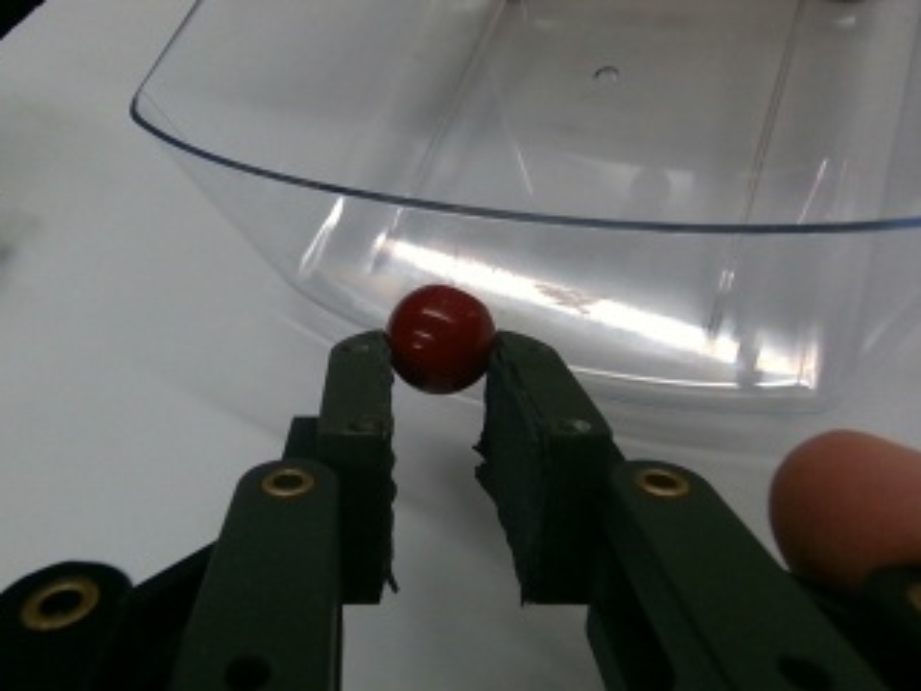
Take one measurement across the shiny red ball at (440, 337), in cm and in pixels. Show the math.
Actual span ≈ 1.5 cm
Endpoints: (440, 286), (440, 393)
Span in pixels = 393 - 286 = 107 px
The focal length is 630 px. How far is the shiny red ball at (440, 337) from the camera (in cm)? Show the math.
Depth = focal length · actual span / span in pixels = 630 · 1.5 / 107 = 8.8 cm
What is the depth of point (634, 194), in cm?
14.8
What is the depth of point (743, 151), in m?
0.146
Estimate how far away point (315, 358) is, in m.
0.149
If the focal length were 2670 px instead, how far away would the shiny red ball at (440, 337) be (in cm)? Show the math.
Depth = focal length · actual span / span in pixels = 2670 · 1.5 / 107 = 37.4 cm
